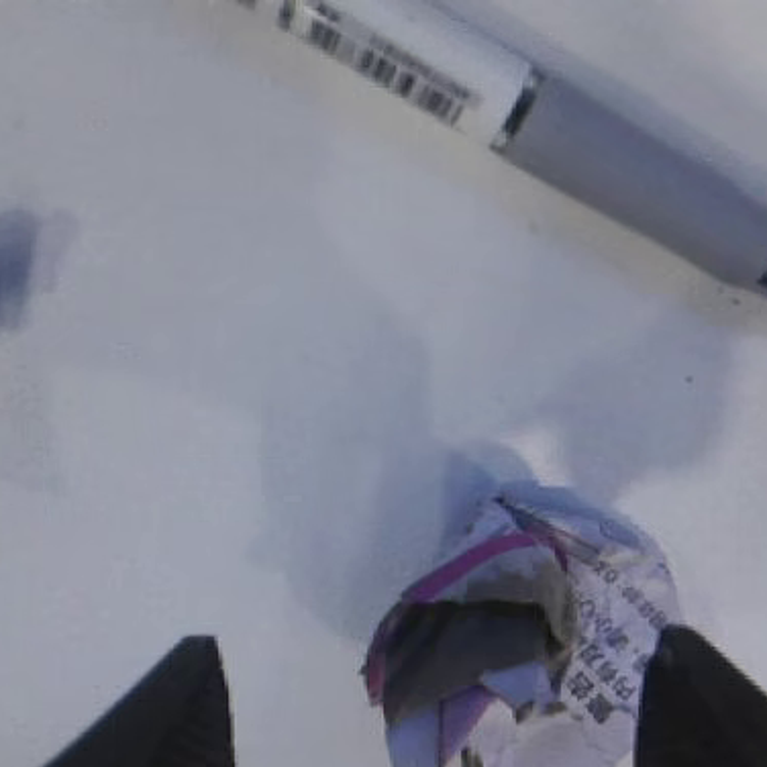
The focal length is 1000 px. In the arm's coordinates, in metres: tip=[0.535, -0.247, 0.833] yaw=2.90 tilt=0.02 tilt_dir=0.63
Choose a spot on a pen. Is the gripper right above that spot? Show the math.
Pen: at (415, 49)
Spot straight below the gripper: (428, 598)
Gap right in the picture ≈ -0.001 m
Gap up in the picture ≈ 0.067 m
Picture right, in the arm's axes = (cos(yaw), sin(yaw)) = (cos(2.90), sin(2.90)) = (-0.971, 0.239)
Picture up, in the arm's axes = (-sin(yaw), cos(yaw)) = (-0.239, -0.971)
Move = gap right × picture right + gap up × picture up = -0.001 × (-0.971, 0.239) + 0.067 × (-0.239, -0.971) = (-0.015, -0.065) m
New position = tip + move = (0.535, -0.247) + (-0.015, -0.065) = (0.520, -0.312) m
Distance to move = √((-0.015)² + (-0.065)²) = 0.067 m
Lined up (within 0.02 m)? 0.067 ≥ 0.02, so no
